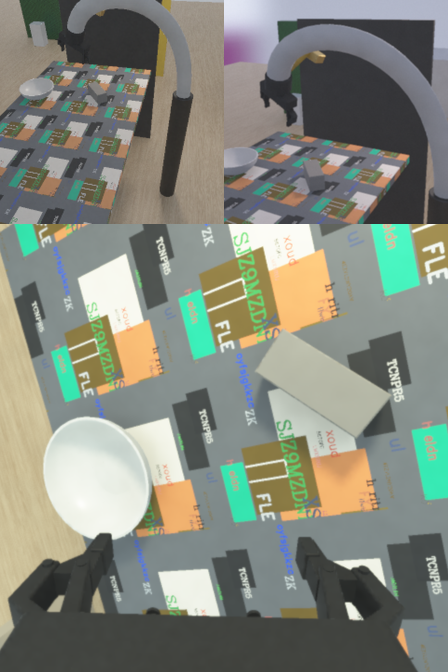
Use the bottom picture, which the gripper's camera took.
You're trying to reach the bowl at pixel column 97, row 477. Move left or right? left
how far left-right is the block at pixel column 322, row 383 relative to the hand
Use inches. 4.1 in to the right
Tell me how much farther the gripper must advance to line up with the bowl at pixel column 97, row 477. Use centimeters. 27.9 cm
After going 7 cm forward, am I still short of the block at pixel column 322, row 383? yes
